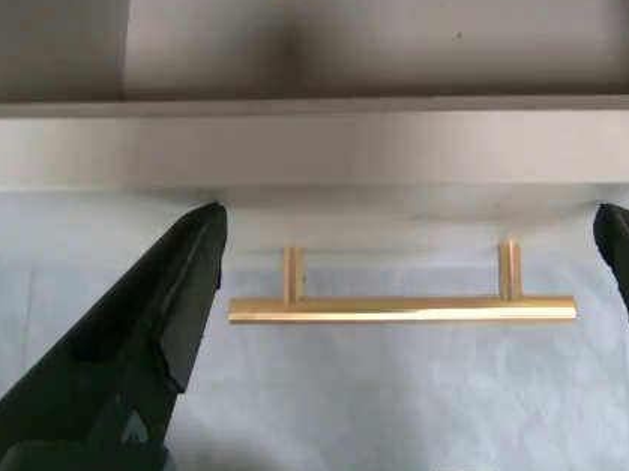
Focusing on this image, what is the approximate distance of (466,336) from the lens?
0.283m

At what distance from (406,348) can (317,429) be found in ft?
0.231

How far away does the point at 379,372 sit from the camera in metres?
0.289

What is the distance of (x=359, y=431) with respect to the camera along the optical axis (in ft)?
0.941

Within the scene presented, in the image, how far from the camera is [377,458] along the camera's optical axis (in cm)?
28.4

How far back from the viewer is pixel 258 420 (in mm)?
296

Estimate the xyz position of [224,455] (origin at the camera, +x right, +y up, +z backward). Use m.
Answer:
(-0.052, -0.130, -0.297)

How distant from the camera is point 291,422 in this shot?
0.293 meters

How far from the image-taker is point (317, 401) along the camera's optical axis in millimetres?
292

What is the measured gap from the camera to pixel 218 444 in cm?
29.9

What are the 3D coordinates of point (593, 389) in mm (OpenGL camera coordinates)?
(164, -91, -269)

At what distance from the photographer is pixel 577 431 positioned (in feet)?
0.877

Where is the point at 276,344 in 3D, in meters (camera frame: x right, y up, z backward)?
(-0.021, -0.066, -0.300)
